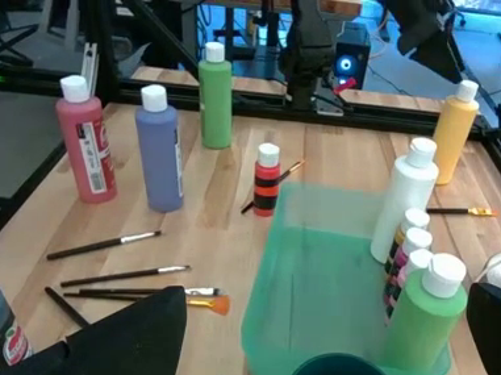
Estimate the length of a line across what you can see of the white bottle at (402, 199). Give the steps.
Physical size ≈ 4.5 cm
Opposite edges: (387, 194), (425, 207)
Size in pixels = √((425 − 387)² + (207 − 194)²) = 40 px
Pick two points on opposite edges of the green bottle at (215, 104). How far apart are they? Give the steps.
Physical size ≈ 16.3 cm
Opposite edges: (214, 42), (217, 147)
Size in pixels = √((217 − 214)² + (147 − 42)²) = 105 px
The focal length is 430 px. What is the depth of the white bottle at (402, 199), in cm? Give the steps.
Distance = focal length × physical size / size in pixels = 430 × 4.5 / 40 = 48.4 cm
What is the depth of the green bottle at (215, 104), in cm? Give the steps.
Distance = focal length × physical size / size in pixels = 430 × 16.3 / 105 = 66.8 cm
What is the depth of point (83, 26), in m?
0.73
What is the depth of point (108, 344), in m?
0.07
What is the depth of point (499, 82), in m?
3.45
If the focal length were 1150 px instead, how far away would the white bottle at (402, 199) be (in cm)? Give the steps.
Distance = focal length × physical size / size in pixels = 1150 × 4.5 / 40 = 129.4 cm
